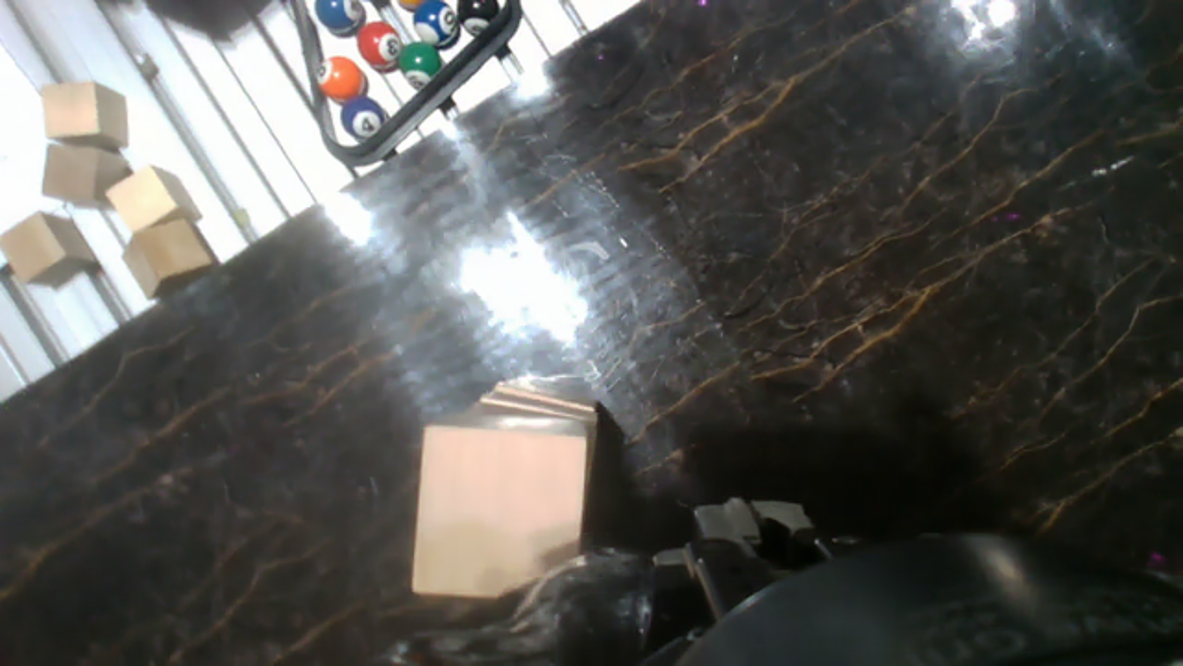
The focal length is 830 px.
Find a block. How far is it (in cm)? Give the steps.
Position in the image: (43, 243)
Edges: (27, 218), (64, 282)
Span in the image = √((64 - 27)² + (282 - 218)²) = 74 px
Physical span ≈ 4.1 cm
Depth = focal length · physical span / span in the image = 830 · 4.1 / 74 = 46.0 cm
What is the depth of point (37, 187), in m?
0.490
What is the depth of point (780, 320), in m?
0.494
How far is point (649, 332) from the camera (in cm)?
49.4
